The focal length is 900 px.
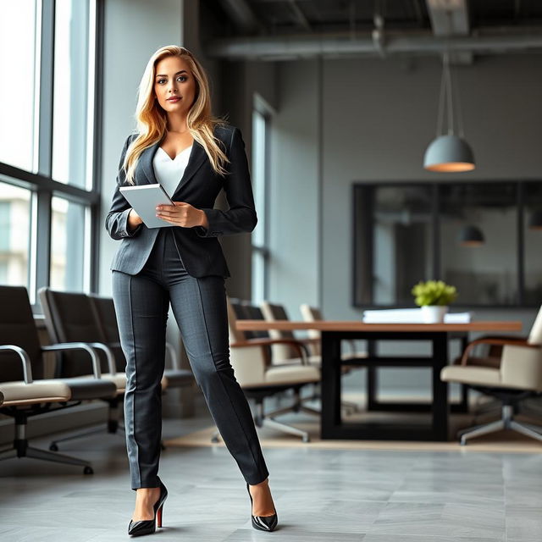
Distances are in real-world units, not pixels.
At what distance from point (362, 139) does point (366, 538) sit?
8649 millimetres

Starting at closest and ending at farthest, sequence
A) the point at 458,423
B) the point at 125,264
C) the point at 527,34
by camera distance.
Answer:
the point at 125,264 → the point at 458,423 → the point at 527,34

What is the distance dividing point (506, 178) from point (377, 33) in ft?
9.77

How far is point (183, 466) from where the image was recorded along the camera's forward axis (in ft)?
14.3

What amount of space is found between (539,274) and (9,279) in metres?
6.72

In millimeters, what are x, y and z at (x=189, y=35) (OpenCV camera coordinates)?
(-647, -1860, 7109)

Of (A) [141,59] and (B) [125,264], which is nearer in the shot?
(B) [125,264]

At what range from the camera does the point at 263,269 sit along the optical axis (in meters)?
11.1

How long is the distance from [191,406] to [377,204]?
474 centimetres

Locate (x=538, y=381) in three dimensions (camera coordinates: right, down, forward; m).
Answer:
(1.52, 0.63, 5.12)

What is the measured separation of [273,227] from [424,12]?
315 centimetres

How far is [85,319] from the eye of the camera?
17.7ft

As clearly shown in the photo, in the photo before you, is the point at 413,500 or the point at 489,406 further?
the point at 489,406

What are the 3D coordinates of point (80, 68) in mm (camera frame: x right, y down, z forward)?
(-1449, -1539, 6816)

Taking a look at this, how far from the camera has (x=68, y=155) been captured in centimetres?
660

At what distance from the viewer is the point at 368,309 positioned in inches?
432

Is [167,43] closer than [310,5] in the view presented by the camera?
Yes

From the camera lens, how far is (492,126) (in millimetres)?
10727

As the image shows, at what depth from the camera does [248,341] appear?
216 inches

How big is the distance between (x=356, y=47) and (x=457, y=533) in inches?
261

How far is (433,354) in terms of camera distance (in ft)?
18.1

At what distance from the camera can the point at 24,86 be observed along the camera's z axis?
5.93 metres

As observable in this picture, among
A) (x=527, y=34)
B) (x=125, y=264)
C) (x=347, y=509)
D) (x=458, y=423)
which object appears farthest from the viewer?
(x=527, y=34)
